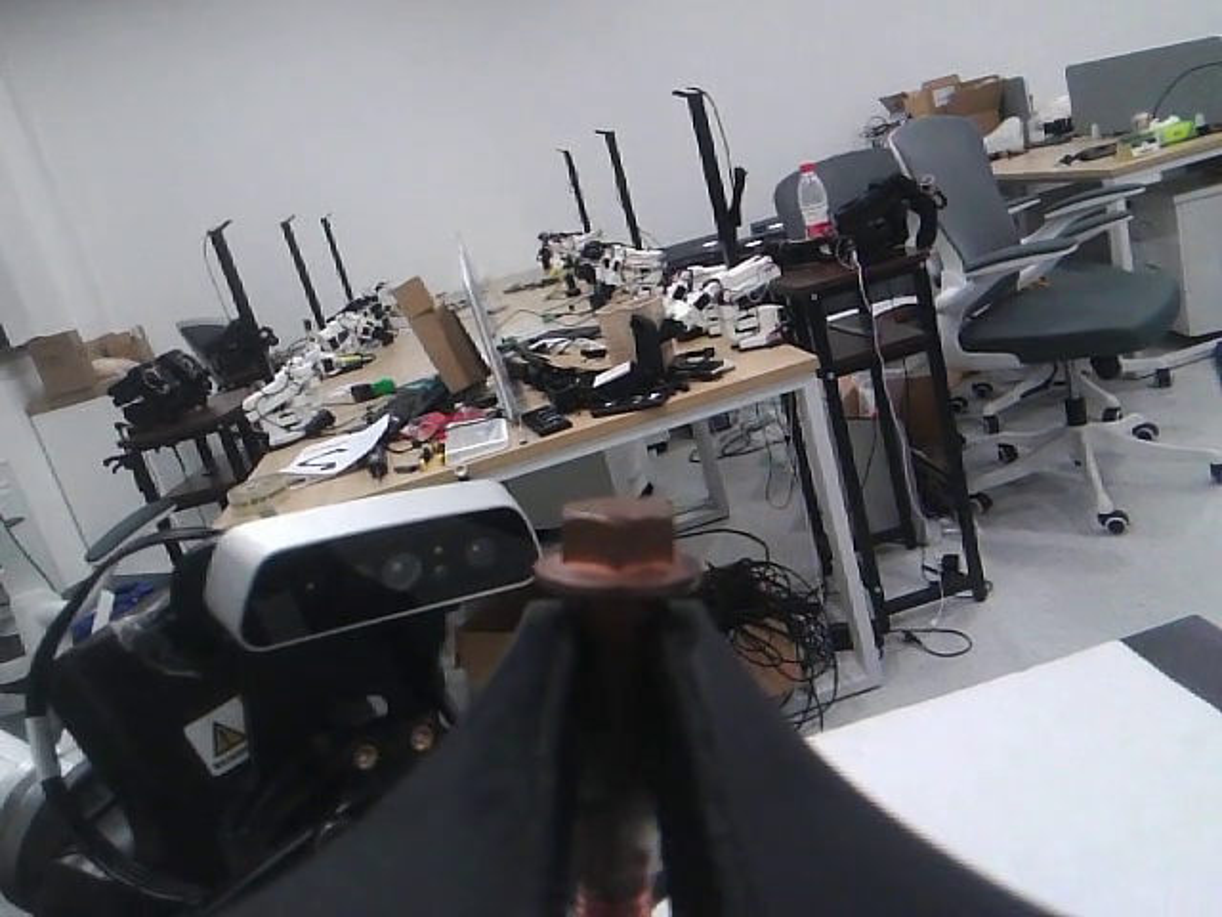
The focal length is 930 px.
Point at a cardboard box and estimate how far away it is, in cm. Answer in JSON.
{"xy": [974, 100], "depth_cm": 415.9}
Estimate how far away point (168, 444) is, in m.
2.415
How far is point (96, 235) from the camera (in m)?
4.014
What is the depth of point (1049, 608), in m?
2.089
